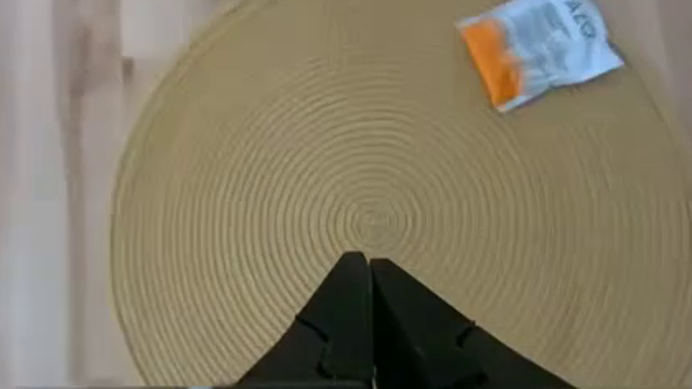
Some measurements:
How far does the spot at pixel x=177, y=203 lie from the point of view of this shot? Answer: 34.6 cm
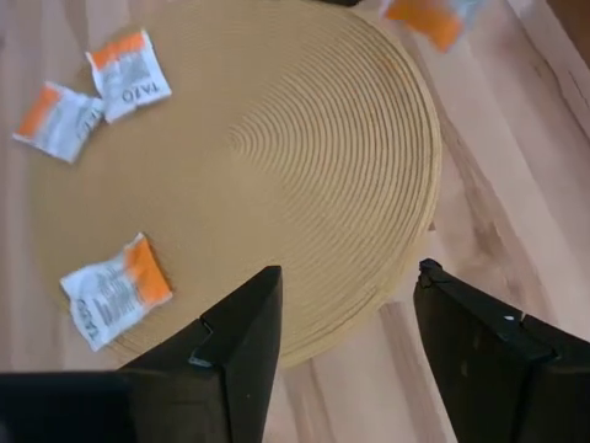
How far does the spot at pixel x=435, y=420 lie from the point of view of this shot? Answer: 26.8 cm
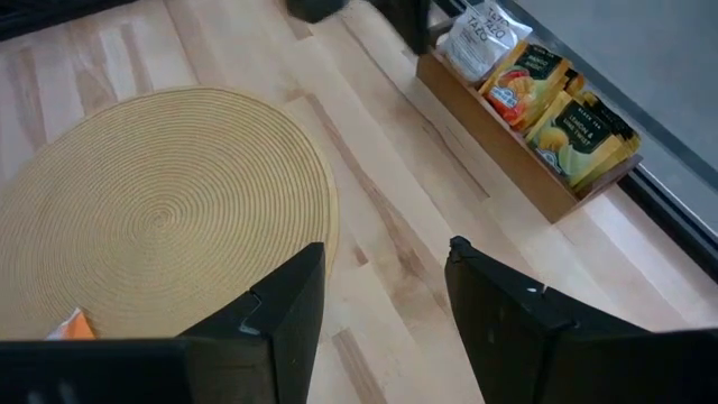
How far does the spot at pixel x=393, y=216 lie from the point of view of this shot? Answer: 36.8 cm
